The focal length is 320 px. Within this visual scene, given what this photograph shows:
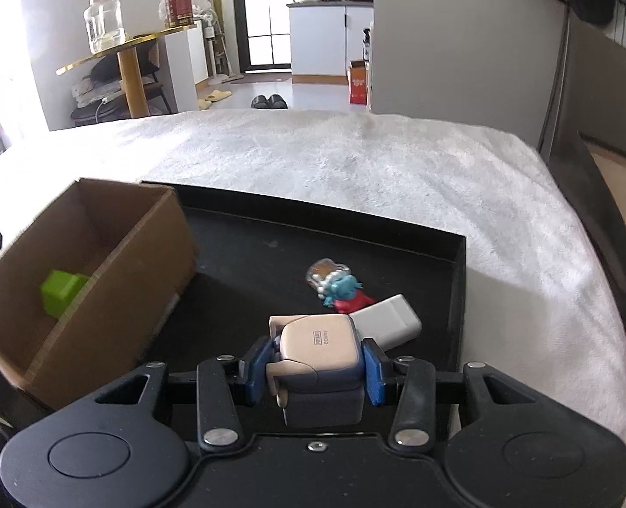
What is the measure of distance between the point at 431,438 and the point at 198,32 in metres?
3.387

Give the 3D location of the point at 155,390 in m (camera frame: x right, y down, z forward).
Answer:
(-0.041, 0.035, 0.071)

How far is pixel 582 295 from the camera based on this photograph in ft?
0.846

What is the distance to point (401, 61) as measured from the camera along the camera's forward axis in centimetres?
130.4

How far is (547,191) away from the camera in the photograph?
0.406 m

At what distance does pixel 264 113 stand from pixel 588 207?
700 millimetres

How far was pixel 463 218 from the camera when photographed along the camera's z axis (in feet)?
1.227

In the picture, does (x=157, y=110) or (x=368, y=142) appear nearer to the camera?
(x=368, y=142)

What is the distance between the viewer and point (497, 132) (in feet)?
1.877

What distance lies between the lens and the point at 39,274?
0.247m

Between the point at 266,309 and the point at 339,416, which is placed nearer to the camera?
the point at 339,416

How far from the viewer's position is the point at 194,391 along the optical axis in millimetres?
84

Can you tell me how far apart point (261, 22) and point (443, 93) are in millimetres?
2388

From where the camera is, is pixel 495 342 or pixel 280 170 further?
pixel 280 170

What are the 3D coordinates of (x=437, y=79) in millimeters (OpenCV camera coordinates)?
(593, -846, 1317)

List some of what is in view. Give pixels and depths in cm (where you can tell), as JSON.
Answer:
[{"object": "black tray", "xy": [456, 279]}, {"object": "white charger", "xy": [388, 322], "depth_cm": 24.1}]

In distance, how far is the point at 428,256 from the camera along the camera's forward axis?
1.040 ft

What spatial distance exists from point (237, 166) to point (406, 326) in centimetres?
38.2
